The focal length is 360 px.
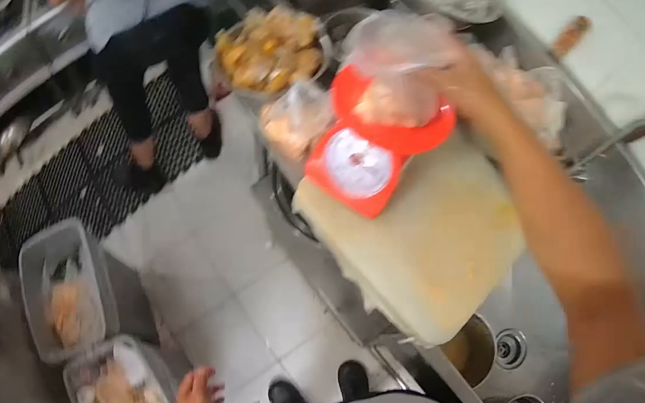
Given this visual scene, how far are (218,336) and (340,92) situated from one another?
1102 millimetres

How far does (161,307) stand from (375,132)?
1.172 meters

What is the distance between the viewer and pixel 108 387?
0.714 metres

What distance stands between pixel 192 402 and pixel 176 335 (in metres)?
0.906

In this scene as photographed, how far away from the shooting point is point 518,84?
1.854 feet

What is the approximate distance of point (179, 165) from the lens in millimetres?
1480

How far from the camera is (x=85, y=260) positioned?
0.852m

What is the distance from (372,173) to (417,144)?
0.096 meters

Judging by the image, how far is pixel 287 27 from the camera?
598mm

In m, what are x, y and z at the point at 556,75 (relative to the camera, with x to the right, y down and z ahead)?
(0.467, -0.268, 0.582)

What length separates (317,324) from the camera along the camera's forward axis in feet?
4.204

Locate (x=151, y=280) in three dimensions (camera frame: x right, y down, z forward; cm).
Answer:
(-68.6, 30.0, 126.7)

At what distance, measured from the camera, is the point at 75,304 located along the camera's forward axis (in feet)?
2.737

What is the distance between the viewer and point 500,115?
32.8 centimetres

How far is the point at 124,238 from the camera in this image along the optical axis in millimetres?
1336

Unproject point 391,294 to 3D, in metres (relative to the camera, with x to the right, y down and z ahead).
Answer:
(0.104, 0.143, 0.526)
